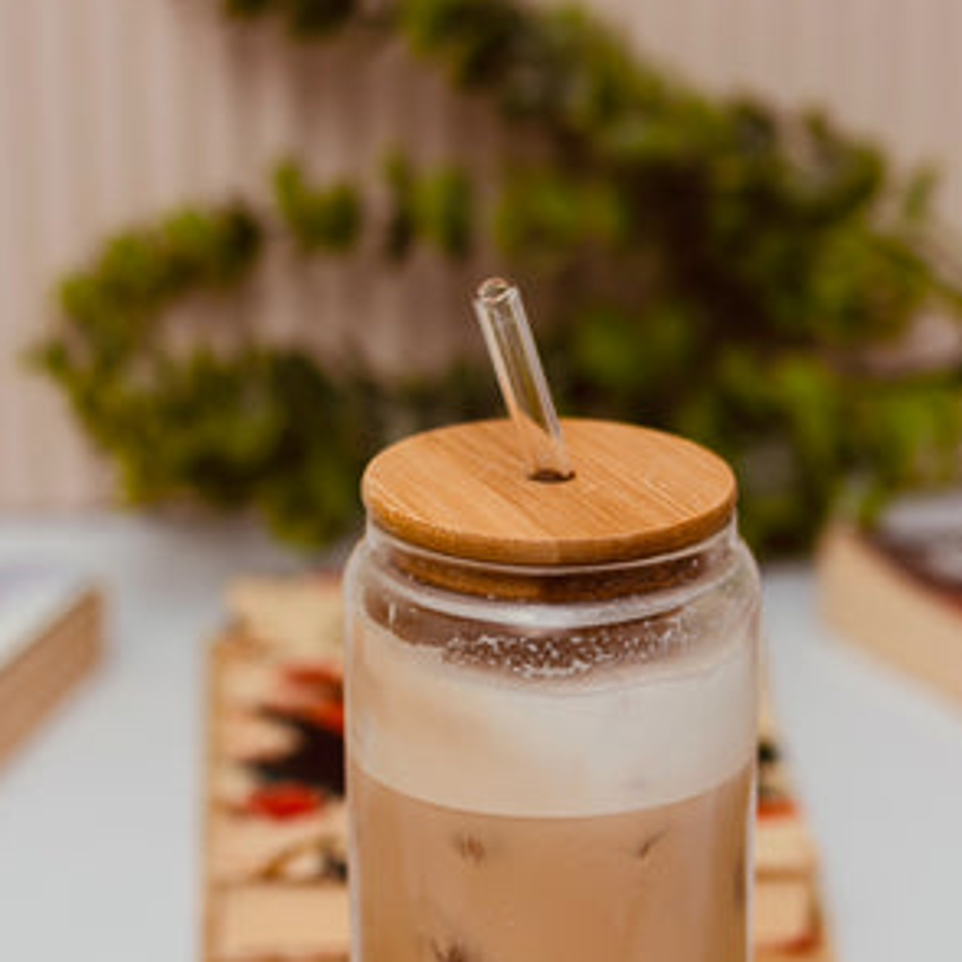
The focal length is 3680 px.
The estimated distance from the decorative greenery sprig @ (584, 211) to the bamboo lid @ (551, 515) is 0.481 m.
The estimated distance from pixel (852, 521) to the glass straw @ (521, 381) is 0.461 m.
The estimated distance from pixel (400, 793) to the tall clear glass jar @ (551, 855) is 0.032 m.
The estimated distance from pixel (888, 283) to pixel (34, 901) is 0.388 m.
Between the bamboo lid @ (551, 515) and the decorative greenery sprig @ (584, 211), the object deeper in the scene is the decorative greenery sprig.
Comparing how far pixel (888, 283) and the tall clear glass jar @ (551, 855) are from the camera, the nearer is the tall clear glass jar @ (551, 855).
